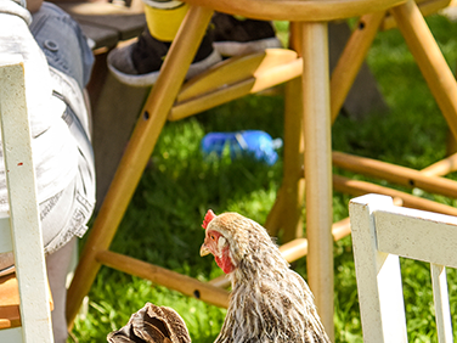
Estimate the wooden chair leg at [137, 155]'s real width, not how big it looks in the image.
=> 0.1 ft or so.
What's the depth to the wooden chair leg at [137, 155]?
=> Around 5.8 ft.
